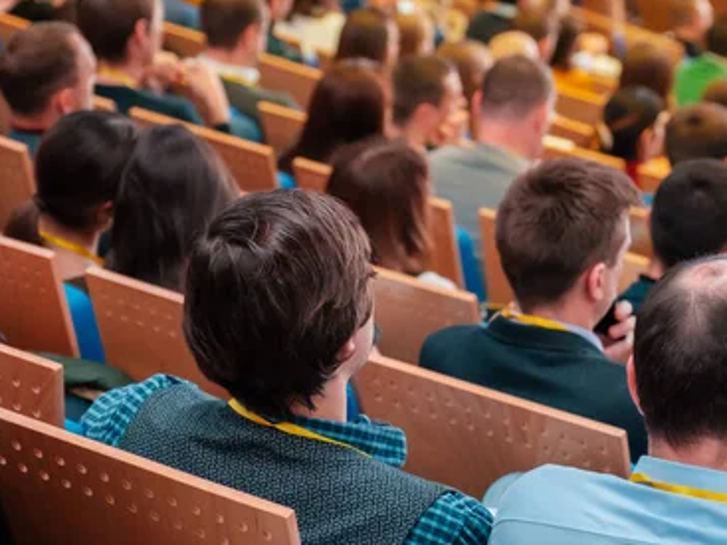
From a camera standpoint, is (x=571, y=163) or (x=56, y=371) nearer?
(x=56, y=371)

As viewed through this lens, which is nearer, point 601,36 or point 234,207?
point 234,207

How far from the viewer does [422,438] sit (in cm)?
278

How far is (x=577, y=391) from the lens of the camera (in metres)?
2.88

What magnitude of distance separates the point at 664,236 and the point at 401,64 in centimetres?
177

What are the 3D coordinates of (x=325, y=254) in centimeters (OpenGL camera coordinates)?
(-5, 2, -215)

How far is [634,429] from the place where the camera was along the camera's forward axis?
113 inches

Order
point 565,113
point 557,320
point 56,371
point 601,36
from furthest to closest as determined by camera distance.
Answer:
point 601,36 > point 565,113 > point 557,320 > point 56,371

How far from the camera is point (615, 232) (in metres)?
3.12

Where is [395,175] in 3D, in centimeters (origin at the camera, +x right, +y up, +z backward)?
(7, 22, -379)

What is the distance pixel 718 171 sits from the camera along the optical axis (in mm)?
3664

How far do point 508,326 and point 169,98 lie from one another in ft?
7.39

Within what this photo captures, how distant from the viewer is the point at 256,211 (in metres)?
2.18

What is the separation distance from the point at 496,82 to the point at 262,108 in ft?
2.72

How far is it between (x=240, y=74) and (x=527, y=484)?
3.91 m

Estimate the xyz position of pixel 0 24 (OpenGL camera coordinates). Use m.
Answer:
(-1.24, 0.85, -5.66)

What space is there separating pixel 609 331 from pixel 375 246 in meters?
0.60

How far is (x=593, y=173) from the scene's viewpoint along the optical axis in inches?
125

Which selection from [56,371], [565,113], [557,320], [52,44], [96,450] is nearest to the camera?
[96,450]

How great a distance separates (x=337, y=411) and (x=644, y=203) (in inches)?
122

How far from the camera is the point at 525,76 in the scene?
497 cm

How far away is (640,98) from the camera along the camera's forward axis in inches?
226

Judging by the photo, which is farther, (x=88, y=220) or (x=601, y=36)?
(x=601, y=36)
